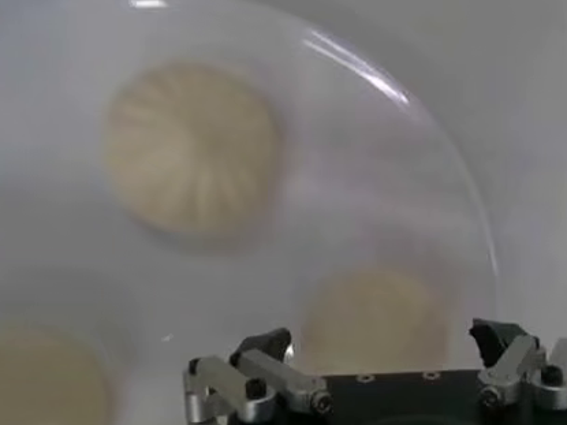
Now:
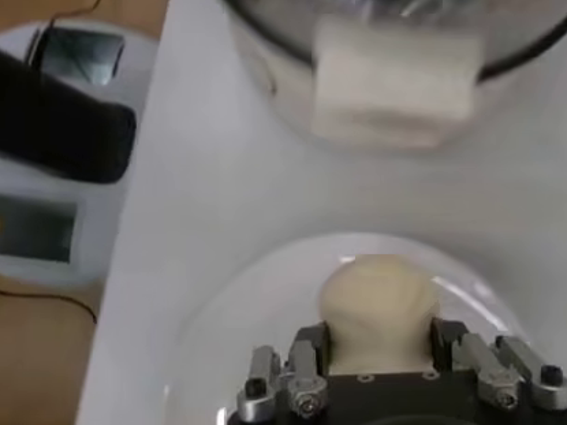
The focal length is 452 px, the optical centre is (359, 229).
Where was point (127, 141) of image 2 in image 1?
out of view
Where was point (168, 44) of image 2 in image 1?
out of view
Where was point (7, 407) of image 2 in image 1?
out of view
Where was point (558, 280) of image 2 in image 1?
[524, 136]
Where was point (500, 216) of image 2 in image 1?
[458, 33]
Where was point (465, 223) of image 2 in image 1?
[407, 33]
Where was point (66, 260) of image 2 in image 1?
out of view
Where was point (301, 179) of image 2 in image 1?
out of view
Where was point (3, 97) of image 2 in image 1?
out of view
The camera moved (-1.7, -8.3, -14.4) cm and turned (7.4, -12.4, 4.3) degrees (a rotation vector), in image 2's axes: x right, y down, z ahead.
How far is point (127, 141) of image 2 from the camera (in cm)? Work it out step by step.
Match in image 1: out of view, so can't triangulate
Depth ≈ 92.4 cm
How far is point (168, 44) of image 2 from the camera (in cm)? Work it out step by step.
Match in image 1: out of view, so can't triangulate
Depth ≈ 42.6 cm
